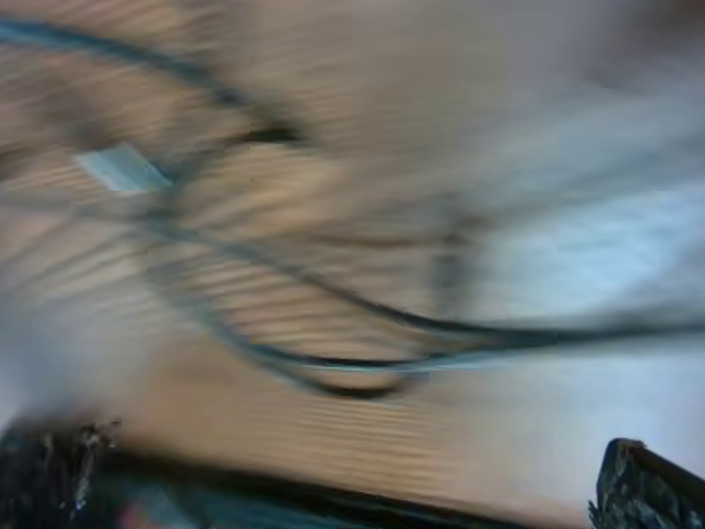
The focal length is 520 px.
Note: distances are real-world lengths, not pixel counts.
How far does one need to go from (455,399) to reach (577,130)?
0.422 feet

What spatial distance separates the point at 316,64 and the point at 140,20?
0.07m

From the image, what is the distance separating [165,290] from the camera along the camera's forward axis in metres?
0.27

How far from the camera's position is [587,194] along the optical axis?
0.15 meters

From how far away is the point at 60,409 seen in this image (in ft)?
1.52

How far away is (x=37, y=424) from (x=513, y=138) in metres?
0.51

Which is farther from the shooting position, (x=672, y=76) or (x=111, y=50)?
(x=111, y=50)

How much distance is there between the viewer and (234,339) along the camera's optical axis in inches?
10.61

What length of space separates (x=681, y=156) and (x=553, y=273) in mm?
50

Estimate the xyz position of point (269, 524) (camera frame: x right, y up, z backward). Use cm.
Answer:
(-5.7, -18.1, -35.7)

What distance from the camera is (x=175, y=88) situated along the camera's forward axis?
187 mm

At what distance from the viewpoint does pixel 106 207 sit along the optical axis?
24.8 centimetres

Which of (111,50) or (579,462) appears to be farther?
(579,462)

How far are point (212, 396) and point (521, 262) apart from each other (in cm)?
22.3

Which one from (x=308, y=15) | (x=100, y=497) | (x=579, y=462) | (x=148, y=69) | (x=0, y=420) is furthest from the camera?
(x=0, y=420)

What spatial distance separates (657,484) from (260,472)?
1.053 ft

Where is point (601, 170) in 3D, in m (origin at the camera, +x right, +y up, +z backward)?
(0.068, 0.025, -0.142)

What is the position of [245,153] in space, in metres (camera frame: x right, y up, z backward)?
(-0.039, 0.041, -0.191)

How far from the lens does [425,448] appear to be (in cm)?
25.6

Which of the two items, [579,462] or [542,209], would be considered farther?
[579,462]

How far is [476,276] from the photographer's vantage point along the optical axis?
0.591ft

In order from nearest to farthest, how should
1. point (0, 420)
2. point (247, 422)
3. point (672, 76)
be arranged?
point (672, 76) → point (247, 422) → point (0, 420)

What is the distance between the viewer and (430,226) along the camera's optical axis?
0.18 metres
